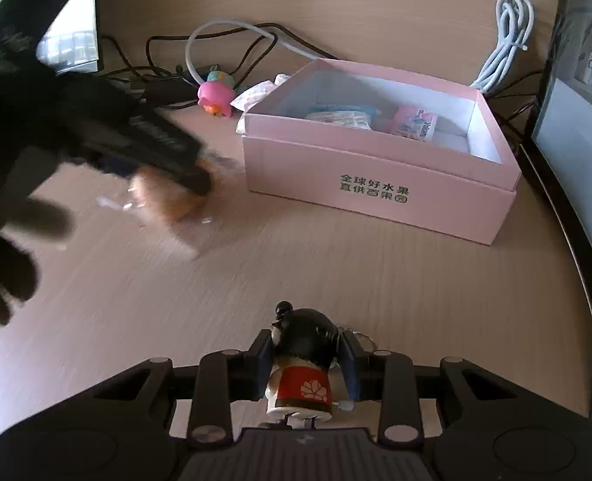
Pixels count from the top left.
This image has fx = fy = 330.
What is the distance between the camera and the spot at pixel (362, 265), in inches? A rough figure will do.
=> 8 in
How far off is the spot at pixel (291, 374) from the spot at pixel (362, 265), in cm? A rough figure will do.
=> 11 cm
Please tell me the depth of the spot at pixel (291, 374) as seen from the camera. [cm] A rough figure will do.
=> 11 cm
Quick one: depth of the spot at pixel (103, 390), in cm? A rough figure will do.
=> 7 cm
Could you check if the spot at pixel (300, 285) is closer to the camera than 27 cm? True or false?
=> true
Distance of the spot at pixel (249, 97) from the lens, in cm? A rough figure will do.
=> 33 cm
